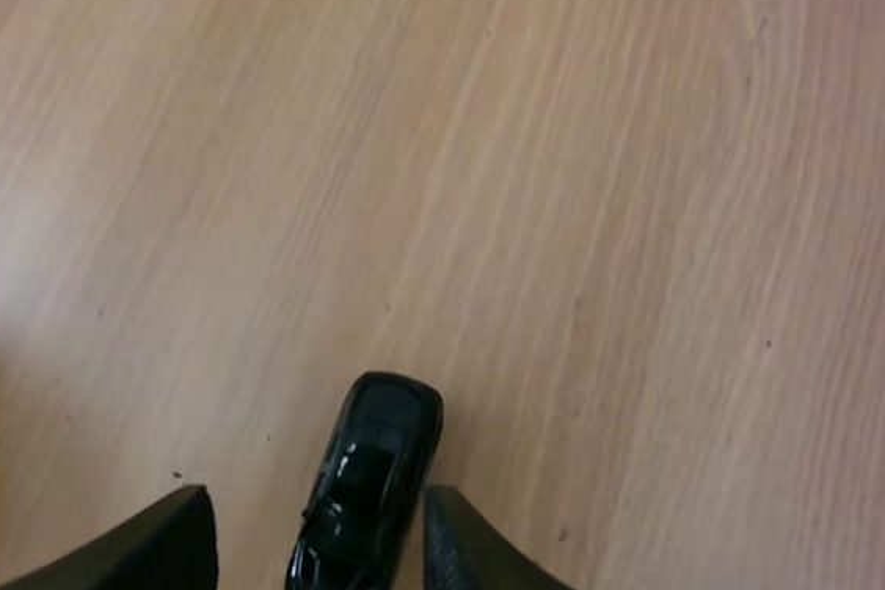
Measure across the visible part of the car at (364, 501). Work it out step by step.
Physical size ≈ 2.6 cm
Edges: (315, 485), (412, 517)
Size in pixels = √((412 − 315)² + (517 − 485)²) = 102 px
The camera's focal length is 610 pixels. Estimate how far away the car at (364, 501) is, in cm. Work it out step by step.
Distance from the camera = focal length × physical size ÷ size in pixels = 610 × 2.6 ÷ 102 = 15.5 cm
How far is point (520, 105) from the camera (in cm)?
20.0
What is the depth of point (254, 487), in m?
0.18
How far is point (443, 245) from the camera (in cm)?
19.2
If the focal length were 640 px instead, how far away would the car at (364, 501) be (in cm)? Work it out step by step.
Distance from the camera = focal length × physical size ÷ size in pixels = 640 × 2.6 ÷ 102 = 16.3 cm
